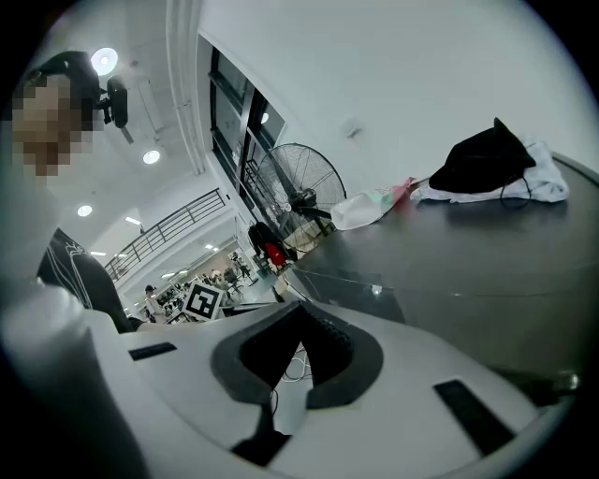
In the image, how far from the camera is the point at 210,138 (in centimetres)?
356.1

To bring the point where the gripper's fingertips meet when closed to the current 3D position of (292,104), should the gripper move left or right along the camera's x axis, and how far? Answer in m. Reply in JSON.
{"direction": "left", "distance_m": 0.062}

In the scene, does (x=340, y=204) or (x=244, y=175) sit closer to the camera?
(x=340, y=204)

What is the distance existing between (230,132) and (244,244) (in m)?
3.957

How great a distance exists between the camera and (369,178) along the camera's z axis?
30.79 inches

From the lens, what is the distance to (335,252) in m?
0.309

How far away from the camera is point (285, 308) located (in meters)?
0.092

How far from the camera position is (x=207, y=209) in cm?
480.1

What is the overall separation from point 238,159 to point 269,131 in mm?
1209

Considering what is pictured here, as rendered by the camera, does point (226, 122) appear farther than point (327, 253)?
Yes

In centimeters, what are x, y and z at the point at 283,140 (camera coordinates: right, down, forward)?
(-24.2, -121.1, 163.4)

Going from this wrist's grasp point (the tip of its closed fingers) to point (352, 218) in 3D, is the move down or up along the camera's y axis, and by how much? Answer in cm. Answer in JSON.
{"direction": "up", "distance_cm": 9.6}

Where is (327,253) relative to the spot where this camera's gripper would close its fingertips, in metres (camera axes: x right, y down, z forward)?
(0.068, -0.007, 0.230)

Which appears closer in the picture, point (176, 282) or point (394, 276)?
point (394, 276)

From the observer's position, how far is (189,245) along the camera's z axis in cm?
455.3

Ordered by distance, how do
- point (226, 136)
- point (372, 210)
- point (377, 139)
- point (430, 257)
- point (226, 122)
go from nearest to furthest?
point (430, 257) → point (372, 210) → point (377, 139) → point (226, 122) → point (226, 136)

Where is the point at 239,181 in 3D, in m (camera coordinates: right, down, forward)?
(-1.704, -1.421, 3.542)

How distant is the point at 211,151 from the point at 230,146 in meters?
1.684

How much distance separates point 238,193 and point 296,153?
404.3 cm

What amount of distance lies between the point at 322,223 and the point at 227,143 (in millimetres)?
3910

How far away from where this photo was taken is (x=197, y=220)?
4643 mm

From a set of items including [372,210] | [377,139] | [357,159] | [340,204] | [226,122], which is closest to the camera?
[372,210]

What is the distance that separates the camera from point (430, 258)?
4.69 inches

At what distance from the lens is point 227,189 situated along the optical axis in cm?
419.5

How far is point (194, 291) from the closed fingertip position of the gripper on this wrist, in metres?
0.232

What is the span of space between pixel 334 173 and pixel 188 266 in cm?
627.8

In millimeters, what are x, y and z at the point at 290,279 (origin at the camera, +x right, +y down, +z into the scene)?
(-26, 104, 315)
